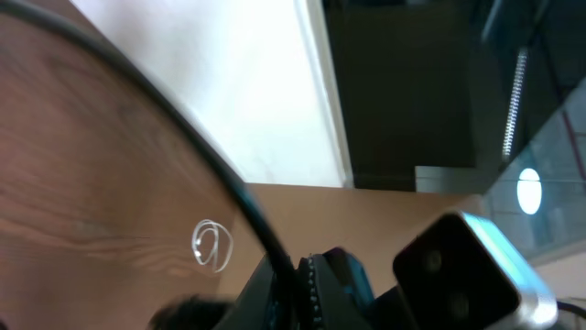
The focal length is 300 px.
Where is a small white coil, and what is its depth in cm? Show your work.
Pixel: (208, 225)
Endpoints: (202, 264), (221, 225)
Apparent span = sqrt((221 - 202)^2 + (264 - 225)^2) = 43 px
Physical span ≈ 13.0 cm
Depth = focal length * physical span / apparent span = 300 * 13.0 / 43 = 90.7 cm
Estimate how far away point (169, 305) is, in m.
0.714
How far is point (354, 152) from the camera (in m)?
0.884
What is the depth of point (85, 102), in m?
0.491
